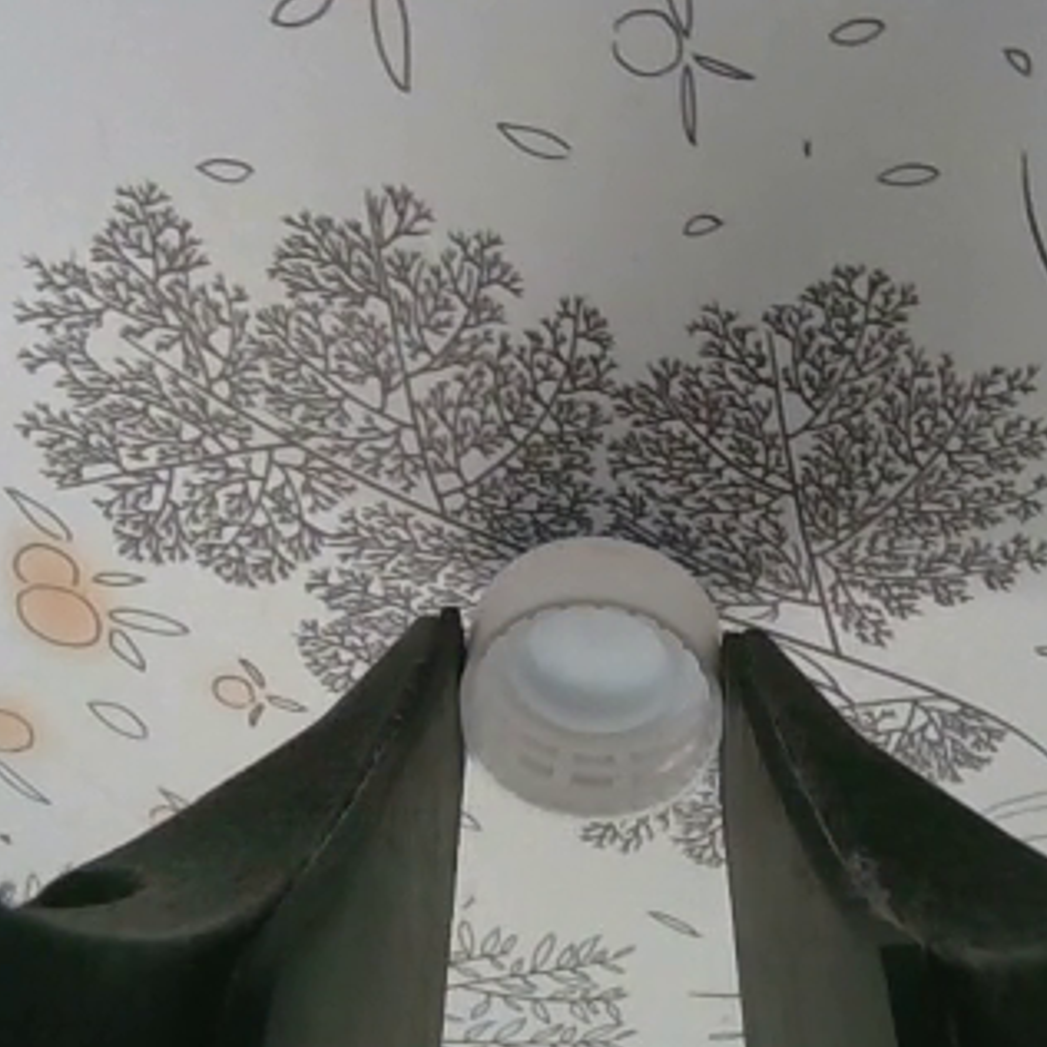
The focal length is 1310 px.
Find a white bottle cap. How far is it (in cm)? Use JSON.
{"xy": [591, 694], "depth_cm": 13.8}
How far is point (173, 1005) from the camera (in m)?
0.047
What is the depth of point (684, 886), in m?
0.187
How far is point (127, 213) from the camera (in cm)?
14.1
